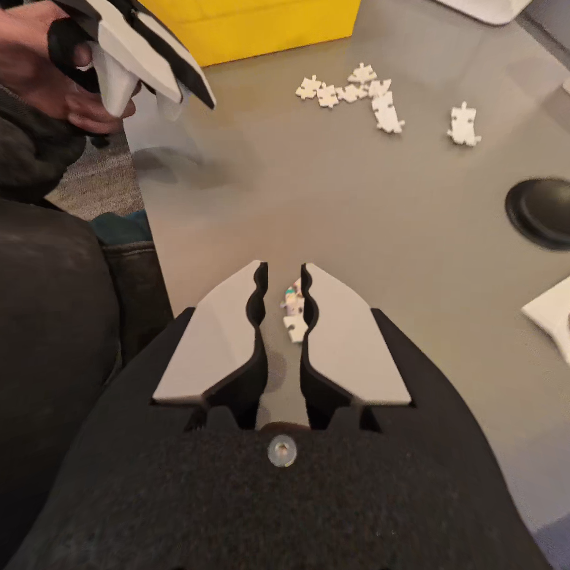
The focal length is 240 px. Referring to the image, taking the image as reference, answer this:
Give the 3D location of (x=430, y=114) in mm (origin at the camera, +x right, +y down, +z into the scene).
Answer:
(184, -216, 303)

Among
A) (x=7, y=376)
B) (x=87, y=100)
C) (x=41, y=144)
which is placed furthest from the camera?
(x=41, y=144)

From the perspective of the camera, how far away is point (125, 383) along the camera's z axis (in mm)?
65

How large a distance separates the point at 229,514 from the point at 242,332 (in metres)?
0.05

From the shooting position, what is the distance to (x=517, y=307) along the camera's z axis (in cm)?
22.9

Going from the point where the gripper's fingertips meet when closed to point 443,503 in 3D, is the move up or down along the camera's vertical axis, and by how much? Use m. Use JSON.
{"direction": "down", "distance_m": 0.049}

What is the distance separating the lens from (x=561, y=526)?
17.9 cm

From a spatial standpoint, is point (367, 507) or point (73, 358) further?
point (73, 358)

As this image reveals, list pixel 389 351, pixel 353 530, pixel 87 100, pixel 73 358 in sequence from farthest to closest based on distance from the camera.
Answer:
1. pixel 87 100
2. pixel 73 358
3. pixel 389 351
4. pixel 353 530

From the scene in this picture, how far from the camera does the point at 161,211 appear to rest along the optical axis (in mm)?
269

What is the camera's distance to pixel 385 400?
6.3 cm

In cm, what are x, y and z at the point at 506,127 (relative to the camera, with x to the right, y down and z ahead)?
(27.3, -19.4, 29.5)

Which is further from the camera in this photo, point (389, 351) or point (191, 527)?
point (389, 351)

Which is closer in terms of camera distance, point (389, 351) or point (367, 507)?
point (367, 507)

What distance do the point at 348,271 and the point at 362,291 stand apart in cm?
2.5

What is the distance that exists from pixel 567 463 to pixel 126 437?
315mm

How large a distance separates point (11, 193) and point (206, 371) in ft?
1.19

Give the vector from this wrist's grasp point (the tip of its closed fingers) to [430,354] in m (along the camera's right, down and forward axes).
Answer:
(0.133, 0.074, 0.076)

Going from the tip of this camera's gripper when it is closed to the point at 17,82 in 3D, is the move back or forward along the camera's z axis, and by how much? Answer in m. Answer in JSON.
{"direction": "forward", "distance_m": 0.057}

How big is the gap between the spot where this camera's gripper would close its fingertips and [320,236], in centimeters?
12.7

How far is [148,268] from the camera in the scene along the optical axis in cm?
29.5

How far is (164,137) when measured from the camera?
11.80 inches

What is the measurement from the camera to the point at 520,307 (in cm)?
23.0

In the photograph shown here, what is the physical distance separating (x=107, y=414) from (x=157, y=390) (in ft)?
0.04

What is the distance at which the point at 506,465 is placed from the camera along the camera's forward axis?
0.19 metres

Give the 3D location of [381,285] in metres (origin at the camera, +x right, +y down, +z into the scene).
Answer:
(0.096, 0.001, 0.239)
